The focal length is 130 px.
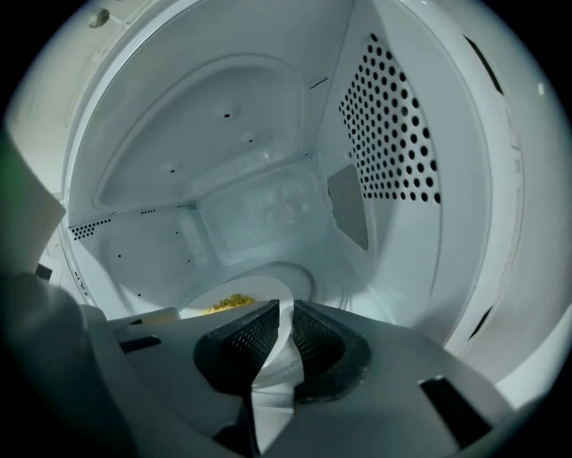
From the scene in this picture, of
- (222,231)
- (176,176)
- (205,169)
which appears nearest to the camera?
(176,176)

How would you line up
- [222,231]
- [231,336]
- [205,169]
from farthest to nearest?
[222,231] > [205,169] > [231,336]

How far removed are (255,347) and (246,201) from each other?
0.267m

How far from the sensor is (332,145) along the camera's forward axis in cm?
11.1

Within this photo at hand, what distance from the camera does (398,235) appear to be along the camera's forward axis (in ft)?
0.186

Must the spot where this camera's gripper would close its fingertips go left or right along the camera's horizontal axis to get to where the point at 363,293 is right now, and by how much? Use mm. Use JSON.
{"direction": "right", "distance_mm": 82}

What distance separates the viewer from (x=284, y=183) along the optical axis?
0.871 ft

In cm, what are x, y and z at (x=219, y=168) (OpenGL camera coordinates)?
(-11.2, 10.7, -19.9)

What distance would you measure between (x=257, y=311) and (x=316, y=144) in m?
0.205

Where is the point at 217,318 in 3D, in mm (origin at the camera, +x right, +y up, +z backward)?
(-42, -52, -69)

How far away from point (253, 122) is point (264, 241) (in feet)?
0.786

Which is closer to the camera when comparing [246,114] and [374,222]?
[374,222]

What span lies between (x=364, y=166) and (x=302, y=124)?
3.85 inches

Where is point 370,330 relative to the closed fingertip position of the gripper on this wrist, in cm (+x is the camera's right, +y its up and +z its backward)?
(5.2, 0.1, 5.1)

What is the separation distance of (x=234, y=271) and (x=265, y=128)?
262mm

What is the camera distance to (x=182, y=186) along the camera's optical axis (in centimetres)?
19.5

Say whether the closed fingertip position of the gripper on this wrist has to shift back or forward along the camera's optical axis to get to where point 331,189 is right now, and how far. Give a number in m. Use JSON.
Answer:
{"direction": "forward", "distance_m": 0.062}

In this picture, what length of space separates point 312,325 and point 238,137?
199mm

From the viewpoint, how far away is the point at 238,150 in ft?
0.553

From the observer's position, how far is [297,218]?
28.7 cm

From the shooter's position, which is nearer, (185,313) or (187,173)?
(185,313)

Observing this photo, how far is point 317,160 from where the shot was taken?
0.639 feet

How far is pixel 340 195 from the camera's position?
0.136 metres

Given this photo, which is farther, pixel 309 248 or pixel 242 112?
pixel 309 248

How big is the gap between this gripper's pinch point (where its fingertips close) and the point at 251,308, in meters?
0.025

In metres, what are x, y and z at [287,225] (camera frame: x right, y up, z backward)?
(0.002, 0.015, -0.295)

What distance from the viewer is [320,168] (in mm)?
196
